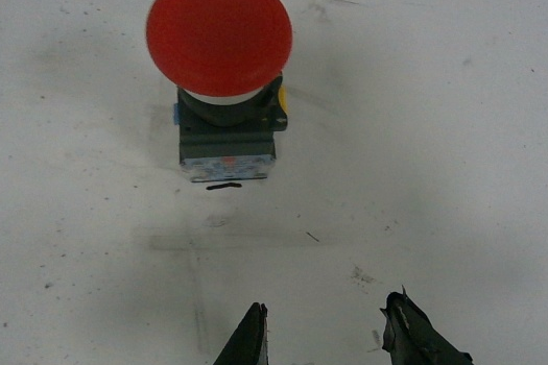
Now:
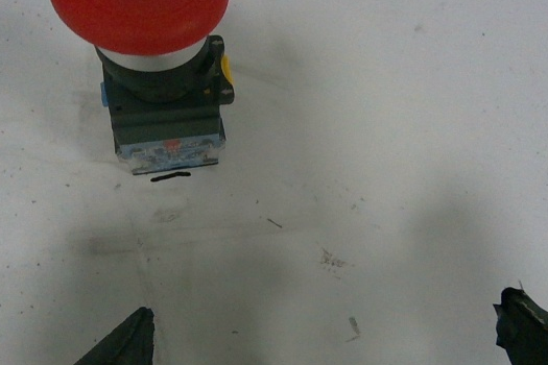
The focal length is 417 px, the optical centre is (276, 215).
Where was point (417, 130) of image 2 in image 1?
[455, 161]
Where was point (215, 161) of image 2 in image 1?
[264, 175]
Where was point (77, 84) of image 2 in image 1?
[150, 98]
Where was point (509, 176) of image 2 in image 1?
[543, 212]
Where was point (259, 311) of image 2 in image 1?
[291, 314]
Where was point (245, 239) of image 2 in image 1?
[285, 248]
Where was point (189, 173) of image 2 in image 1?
[240, 185]
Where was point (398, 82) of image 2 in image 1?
[441, 113]
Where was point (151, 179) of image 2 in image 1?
[207, 188]
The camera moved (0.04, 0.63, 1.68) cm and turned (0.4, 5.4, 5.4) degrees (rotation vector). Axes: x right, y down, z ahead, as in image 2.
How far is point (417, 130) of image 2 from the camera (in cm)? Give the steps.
Match in image 1: (455, 161)
Lens distortion: small
With the camera's turn undone = (455, 161) rotated by (-0.4, -5.4, -5.4) degrees = (405, 152)
Parallax in y = 152 - 130 = 22 px
Pixels from centre = 152 - 215 = -63 px
Depth = (focal length * move down - pixels from centre * move ahead) / parallax = (417 * 0.63 - (-63) * 1.68) / 22 = (262.71 - (-105.84)) / 22 = 368.55 / 22 = 16.8 cm
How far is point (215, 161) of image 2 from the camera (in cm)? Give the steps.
Match in image 1: (264, 175)
Lens distortion: small
With the camera's turn undone = (264, 175) rotated by (-0.4, -5.4, -5.4) degrees = (221, 181)
Parallax in y = 181 - 161 = 20 px
Pixels from centre = 181 - 215 = -34 px
Depth = (focal length * move down - pixels from centre * move ahead) / parallax = (417 * 0.63 - (-34) * 1.68) / 20 = (262.71 - (-57.12)) / 20 = 319.83 / 20 = 16.0 cm
